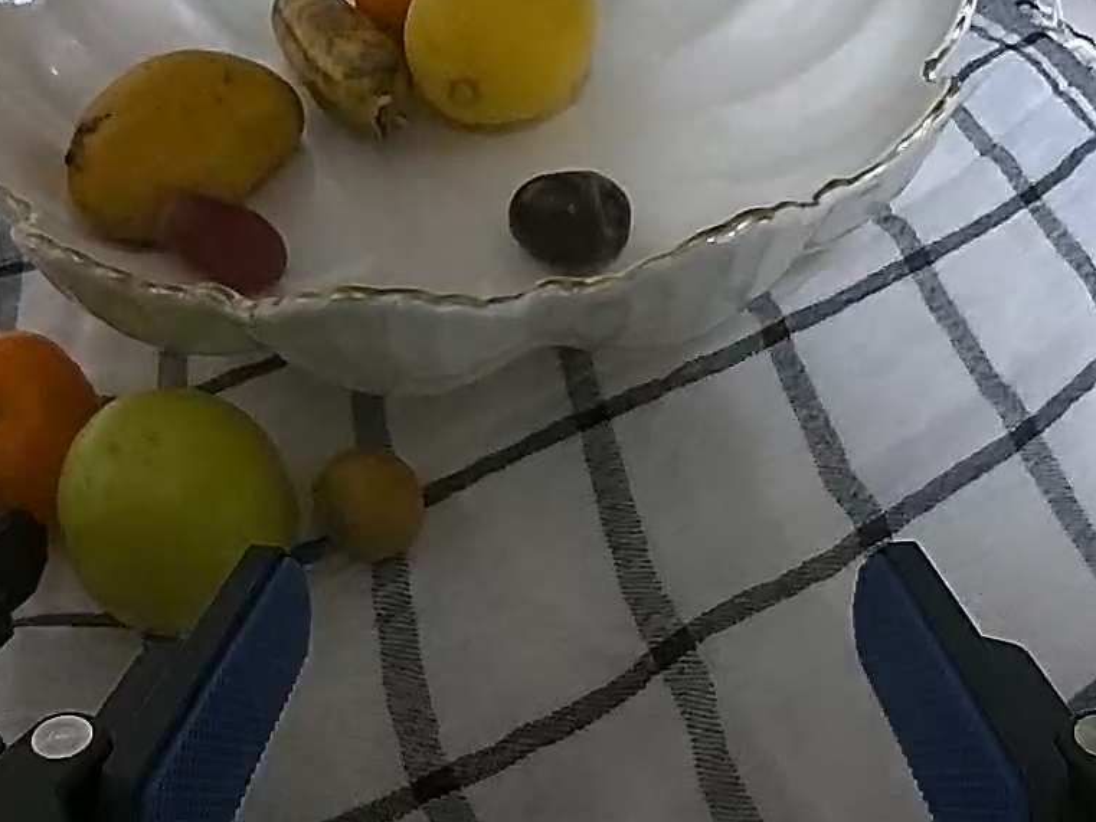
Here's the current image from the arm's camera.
Do you know how wide the small brownish round fruit at <370, 501> is (mm)? Return JSON. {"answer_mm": 22}
How far does the camera sit from the small red fruit at <226, 238> (mm)? Return JSON. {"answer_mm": 199}
how far the yellow lemon at <500, 26> from the brown-spotted banana at <339, 55>
Give it in mm. Return JSON. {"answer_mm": 50}
Estimate, in the real 3D scene, the distance from the small red fruit at <226, 238> to the yellow-orange mango at <187, 141>. Give it in mm. Return JSON. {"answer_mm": 30}
